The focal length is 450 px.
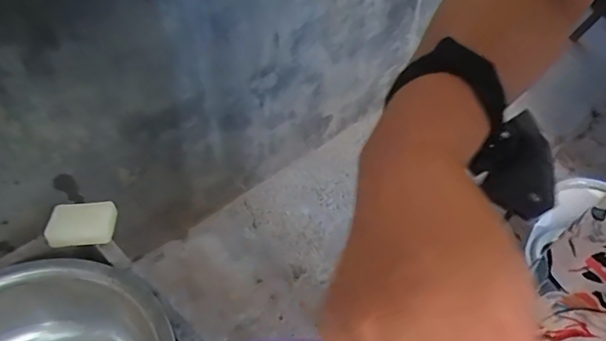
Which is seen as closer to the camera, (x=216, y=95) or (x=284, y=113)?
(x=216, y=95)

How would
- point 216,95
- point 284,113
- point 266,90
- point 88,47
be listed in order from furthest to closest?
point 284,113, point 266,90, point 216,95, point 88,47

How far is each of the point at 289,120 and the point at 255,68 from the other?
0.238 m

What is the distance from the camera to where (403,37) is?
1604mm

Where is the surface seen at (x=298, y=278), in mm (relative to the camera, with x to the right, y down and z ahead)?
(-11, 278, 1174)

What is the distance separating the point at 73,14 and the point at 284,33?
0.541m

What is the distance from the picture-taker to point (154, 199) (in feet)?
3.548

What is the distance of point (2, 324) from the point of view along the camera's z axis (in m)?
0.669

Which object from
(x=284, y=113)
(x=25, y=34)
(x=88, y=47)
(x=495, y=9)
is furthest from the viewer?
(x=284, y=113)

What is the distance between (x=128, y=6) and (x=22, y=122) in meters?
0.261

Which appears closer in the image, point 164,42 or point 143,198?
point 164,42

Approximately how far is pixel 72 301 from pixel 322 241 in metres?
0.717

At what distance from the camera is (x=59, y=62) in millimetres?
750

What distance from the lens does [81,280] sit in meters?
0.684

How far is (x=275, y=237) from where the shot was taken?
1275mm

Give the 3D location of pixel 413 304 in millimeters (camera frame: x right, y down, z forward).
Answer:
(36, 44, 150)

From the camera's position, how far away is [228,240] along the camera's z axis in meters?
1.232

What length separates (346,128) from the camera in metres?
1.605

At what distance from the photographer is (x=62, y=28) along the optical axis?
0.714 meters

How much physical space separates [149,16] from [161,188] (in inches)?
16.55

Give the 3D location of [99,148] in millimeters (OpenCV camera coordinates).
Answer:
(-397, -42, 885)

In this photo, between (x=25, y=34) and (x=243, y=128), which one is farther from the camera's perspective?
(x=243, y=128)

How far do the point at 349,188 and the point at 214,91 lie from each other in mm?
592
